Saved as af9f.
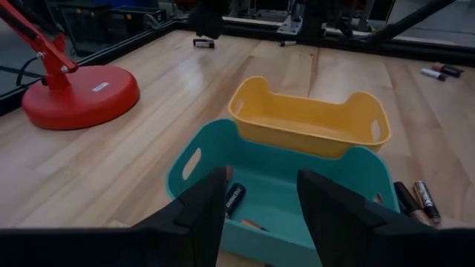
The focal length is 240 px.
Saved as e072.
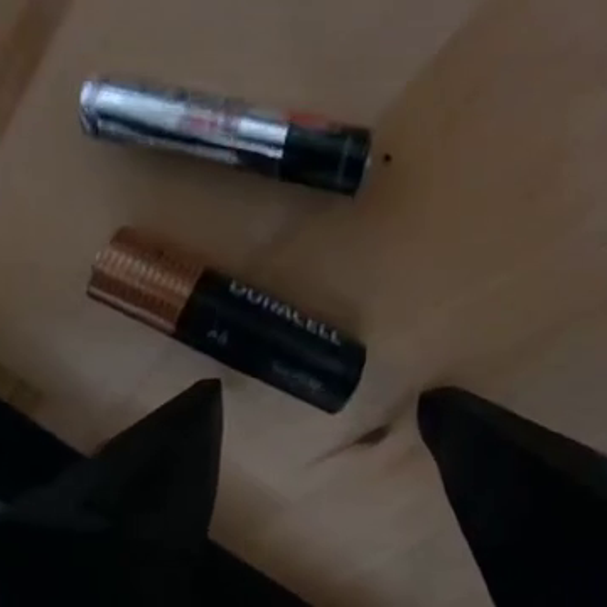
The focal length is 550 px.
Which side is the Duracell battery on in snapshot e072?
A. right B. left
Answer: B
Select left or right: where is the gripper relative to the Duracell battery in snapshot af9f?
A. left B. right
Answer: A
